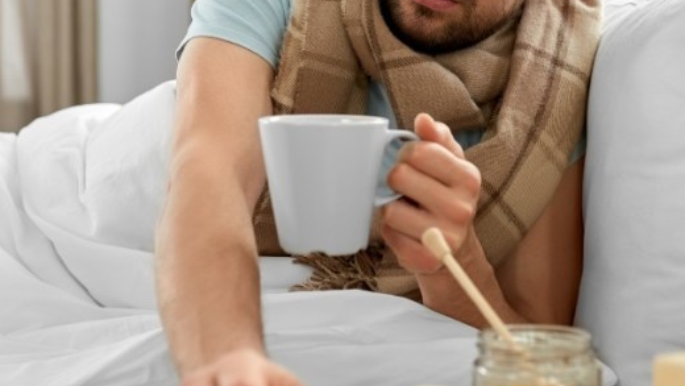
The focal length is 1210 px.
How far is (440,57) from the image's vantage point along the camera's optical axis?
149 cm

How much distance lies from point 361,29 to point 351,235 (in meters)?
0.61

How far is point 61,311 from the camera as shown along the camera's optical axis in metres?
1.39

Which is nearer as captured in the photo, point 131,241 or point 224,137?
point 224,137

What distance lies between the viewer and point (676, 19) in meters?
1.22

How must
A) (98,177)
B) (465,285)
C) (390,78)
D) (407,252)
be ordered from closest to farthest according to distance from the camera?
(465,285), (407,252), (390,78), (98,177)

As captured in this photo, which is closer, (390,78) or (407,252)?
(407,252)

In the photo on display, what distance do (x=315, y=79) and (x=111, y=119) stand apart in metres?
0.58

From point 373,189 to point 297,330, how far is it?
0.38 m

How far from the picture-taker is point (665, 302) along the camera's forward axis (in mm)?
1172

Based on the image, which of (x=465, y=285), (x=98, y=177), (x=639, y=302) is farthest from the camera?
(x=98, y=177)

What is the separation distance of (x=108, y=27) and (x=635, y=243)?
11.0ft

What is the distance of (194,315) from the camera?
0.98 meters

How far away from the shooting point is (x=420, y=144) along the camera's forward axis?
96 cm

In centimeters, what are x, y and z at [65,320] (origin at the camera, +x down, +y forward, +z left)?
(14, 139, 31)

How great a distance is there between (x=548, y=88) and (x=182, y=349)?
593mm

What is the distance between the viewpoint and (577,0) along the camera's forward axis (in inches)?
58.3

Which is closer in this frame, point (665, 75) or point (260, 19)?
point (665, 75)

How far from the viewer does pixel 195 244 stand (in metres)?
1.08

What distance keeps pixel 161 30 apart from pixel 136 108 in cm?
253

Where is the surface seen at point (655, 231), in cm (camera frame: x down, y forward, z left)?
(4, 119, -31)

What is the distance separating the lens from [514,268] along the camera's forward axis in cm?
139

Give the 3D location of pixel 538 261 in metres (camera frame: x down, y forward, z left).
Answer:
(0.08, 1.38, -0.22)
